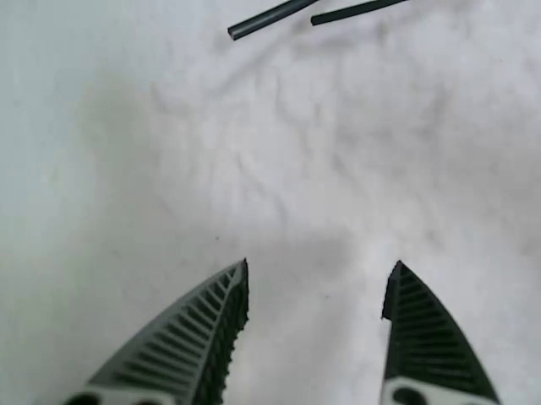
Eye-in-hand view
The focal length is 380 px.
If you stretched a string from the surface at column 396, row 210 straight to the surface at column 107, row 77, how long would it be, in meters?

About 0.137 m

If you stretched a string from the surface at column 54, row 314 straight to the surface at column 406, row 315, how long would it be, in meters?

About 0.149 m

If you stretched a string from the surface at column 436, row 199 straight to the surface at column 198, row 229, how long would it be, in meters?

About 0.092 m

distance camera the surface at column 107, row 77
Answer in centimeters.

About 17.2 cm

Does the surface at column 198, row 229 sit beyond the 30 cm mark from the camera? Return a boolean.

False

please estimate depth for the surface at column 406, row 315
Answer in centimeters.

About 9.8 cm

